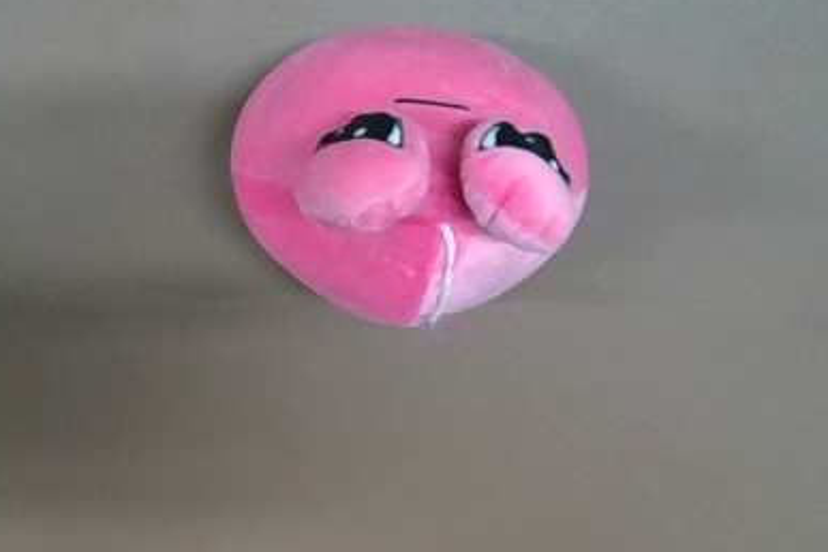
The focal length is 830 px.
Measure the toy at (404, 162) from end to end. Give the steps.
True size ~ 16.0 cm
Edge pixels: (296, 54), (521, 279)
Apparent size = sqrt((521 - 296)**2 + (279 - 54)**2) = 318 px
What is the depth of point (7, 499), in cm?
62.1
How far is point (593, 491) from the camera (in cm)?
58.9
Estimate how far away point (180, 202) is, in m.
0.52
